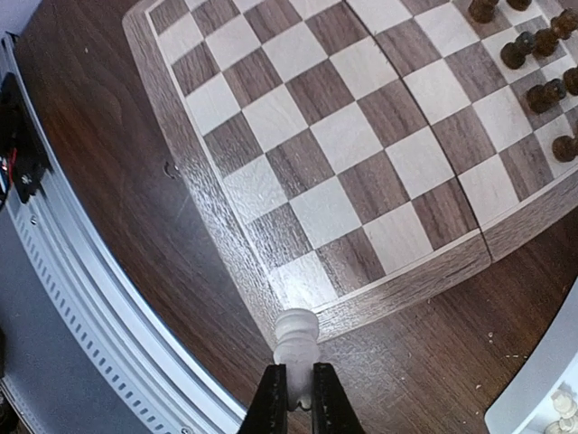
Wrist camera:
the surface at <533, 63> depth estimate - 12.9 cm
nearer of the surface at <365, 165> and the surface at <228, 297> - The surface at <365, 165>
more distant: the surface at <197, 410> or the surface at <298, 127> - The surface at <197, 410>
